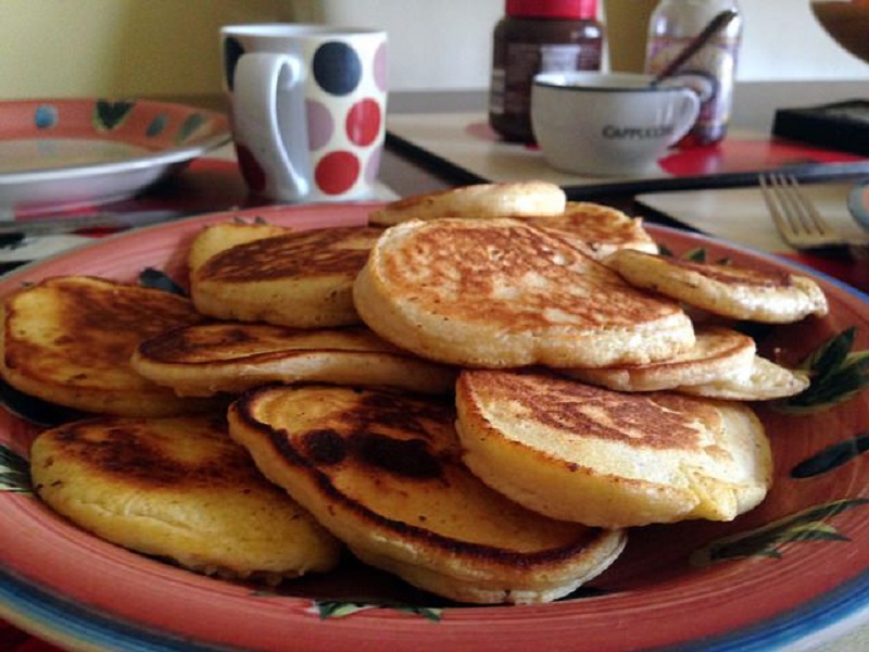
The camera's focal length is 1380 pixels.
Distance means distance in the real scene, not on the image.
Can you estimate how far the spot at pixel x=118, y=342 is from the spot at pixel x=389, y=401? 0.117 m
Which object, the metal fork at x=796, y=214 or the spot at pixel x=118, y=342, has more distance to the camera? the metal fork at x=796, y=214
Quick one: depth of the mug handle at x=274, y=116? 0.742 m
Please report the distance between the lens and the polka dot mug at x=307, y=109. 0.754 m
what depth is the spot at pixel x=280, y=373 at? 0.498 m
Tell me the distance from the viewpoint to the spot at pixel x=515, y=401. 0.484 m
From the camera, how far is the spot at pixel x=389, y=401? 0.505 m
